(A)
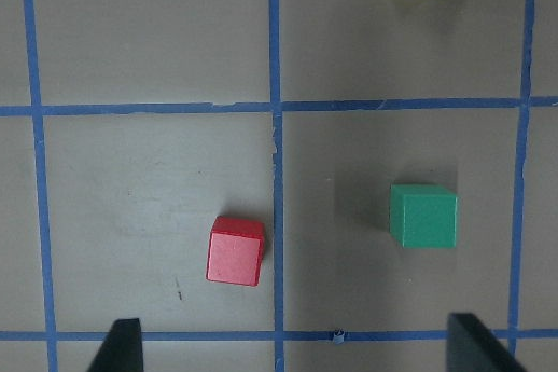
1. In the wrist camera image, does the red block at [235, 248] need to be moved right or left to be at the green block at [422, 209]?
right
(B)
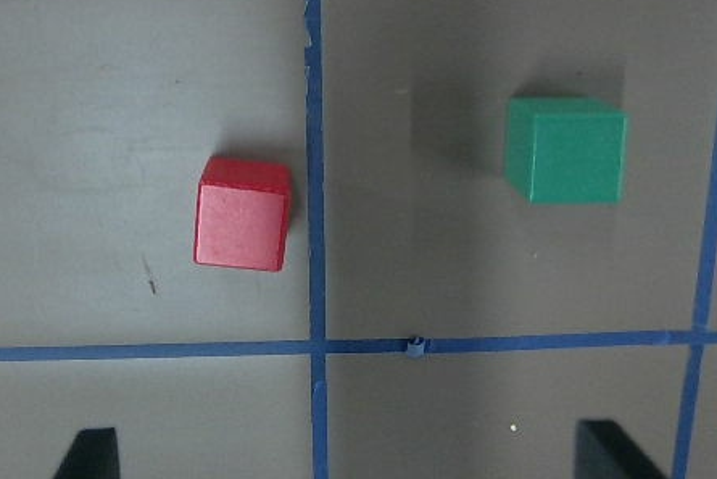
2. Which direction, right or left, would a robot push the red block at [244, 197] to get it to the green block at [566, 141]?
right
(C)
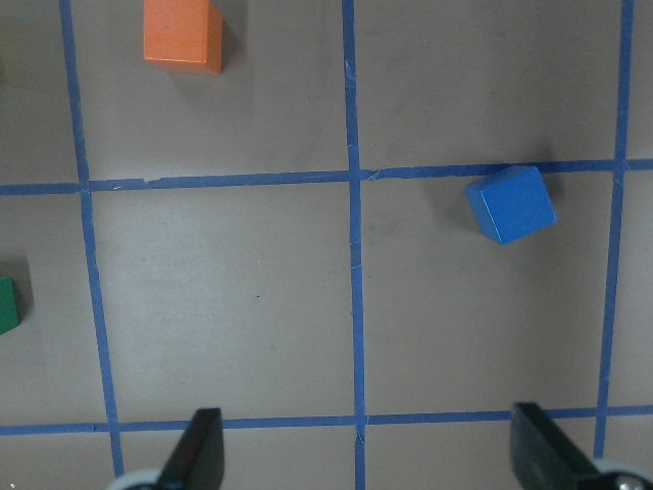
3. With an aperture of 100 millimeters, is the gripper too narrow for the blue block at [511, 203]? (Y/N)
N
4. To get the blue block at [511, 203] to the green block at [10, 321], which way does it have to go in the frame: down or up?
down
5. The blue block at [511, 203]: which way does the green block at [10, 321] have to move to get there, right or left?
right
